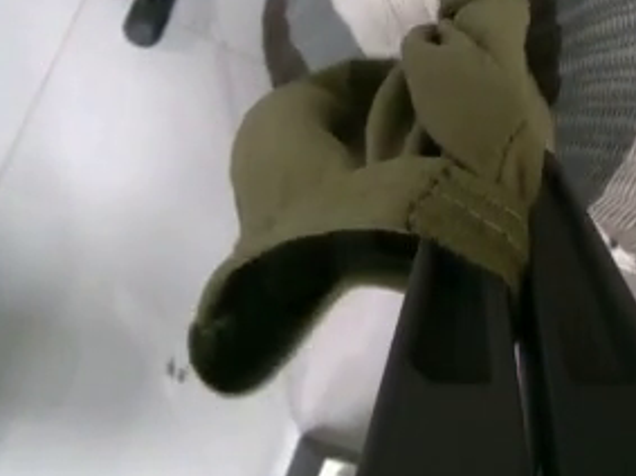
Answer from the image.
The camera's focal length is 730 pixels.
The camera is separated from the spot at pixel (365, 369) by 95.0 centimeters.
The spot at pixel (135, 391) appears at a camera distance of 86.9 centimeters.
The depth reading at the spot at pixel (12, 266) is 82.5 centimeters.
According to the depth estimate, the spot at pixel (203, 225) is 88.3 centimeters from the camera.
